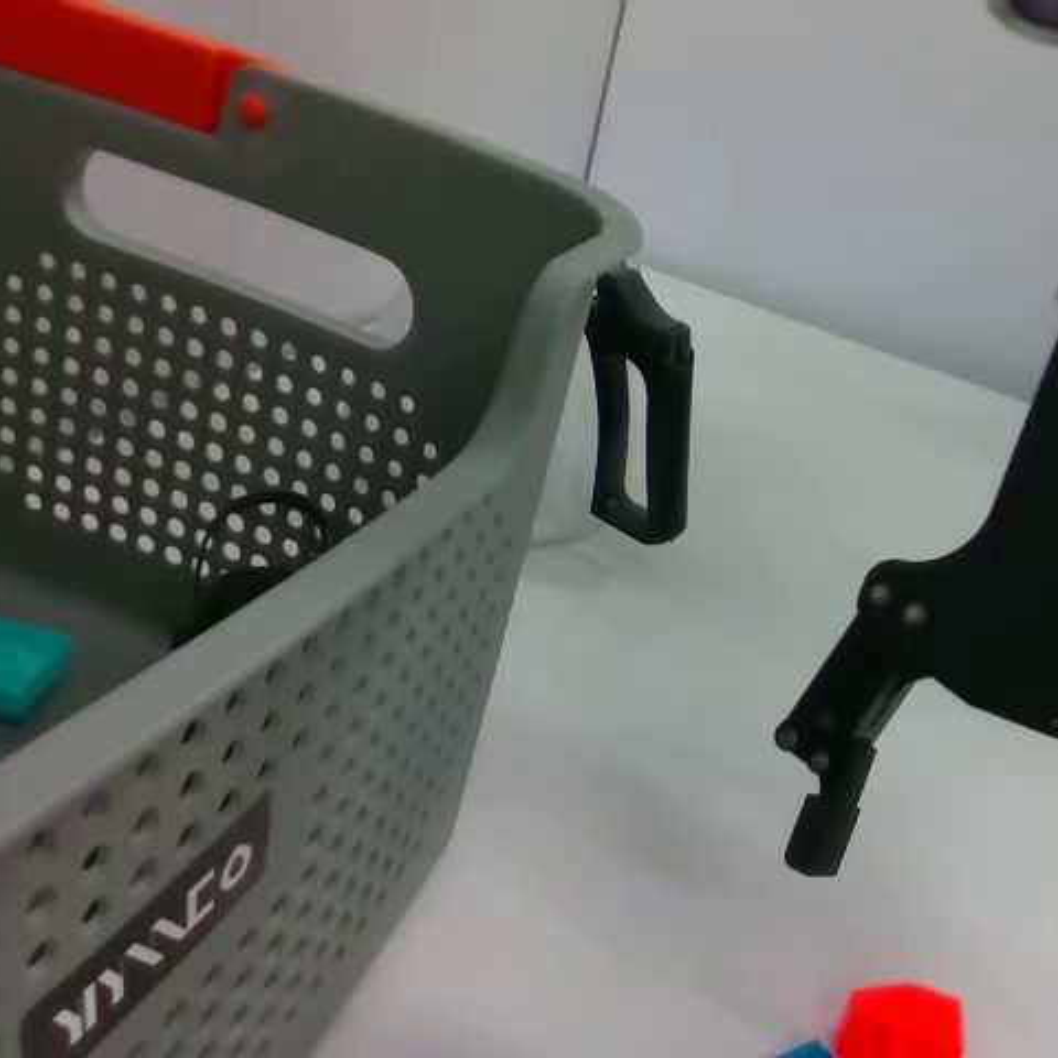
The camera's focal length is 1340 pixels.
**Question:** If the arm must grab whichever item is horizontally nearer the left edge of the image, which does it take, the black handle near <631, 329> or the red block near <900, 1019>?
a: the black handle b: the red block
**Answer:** a: the black handle

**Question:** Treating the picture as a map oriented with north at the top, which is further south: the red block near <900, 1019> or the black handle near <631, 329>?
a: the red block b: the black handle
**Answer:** a: the red block

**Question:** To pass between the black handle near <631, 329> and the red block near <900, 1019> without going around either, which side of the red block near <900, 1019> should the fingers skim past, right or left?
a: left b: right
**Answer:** a: left

